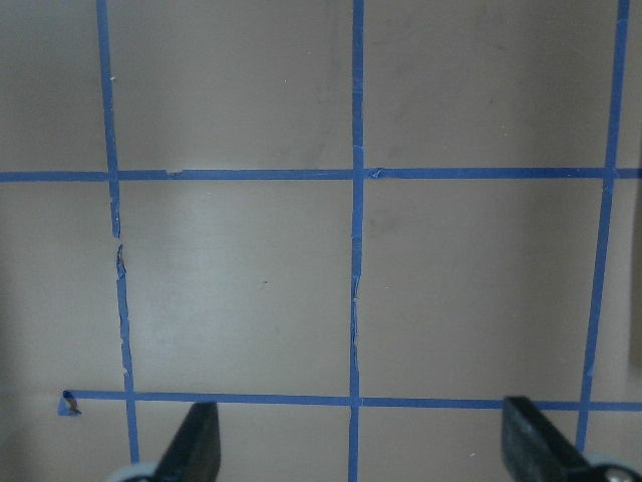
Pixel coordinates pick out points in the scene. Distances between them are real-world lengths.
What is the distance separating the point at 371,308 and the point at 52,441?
0.395 m

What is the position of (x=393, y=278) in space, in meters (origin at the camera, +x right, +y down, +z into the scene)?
(0.071, 0.038, 0.472)

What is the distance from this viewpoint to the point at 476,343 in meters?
0.480

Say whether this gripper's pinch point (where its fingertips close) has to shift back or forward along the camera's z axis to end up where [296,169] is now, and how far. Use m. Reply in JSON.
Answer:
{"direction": "forward", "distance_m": 0.298}

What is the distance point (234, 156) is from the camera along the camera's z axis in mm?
459

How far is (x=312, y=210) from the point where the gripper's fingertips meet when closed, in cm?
31.8

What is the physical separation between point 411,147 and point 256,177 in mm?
154

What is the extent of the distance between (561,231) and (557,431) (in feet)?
1.239

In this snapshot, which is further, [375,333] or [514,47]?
[375,333]

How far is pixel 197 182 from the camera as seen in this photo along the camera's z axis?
46.6 cm

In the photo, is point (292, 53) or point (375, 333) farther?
point (375, 333)

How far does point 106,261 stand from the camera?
48.6 cm

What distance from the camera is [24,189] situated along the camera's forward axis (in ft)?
1.566

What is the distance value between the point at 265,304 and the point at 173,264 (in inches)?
4.09

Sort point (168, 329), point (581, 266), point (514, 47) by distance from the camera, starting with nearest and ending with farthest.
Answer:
point (514, 47), point (581, 266), point (168, 329)

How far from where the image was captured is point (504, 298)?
469 millimetres

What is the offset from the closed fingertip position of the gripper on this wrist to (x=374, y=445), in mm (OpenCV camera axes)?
(44, 164, 347)

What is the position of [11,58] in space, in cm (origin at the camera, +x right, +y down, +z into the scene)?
(-30.6, -17.9, 45.4)

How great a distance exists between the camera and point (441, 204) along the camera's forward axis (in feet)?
1.496

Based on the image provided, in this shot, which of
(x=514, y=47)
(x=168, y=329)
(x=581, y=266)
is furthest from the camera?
(x=168, y=329)

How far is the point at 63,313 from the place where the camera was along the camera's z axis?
1.639 ft

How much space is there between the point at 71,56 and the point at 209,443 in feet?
1.472

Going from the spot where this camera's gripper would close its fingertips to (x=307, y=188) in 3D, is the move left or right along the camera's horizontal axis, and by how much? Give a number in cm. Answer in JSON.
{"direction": "left", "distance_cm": 2.7}

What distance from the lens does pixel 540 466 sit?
0.392 feet

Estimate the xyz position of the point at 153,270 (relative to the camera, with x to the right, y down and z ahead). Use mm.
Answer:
(-176, 31, 485)

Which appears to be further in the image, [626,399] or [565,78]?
[626,399]

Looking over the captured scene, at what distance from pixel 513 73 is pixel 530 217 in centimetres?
13.6
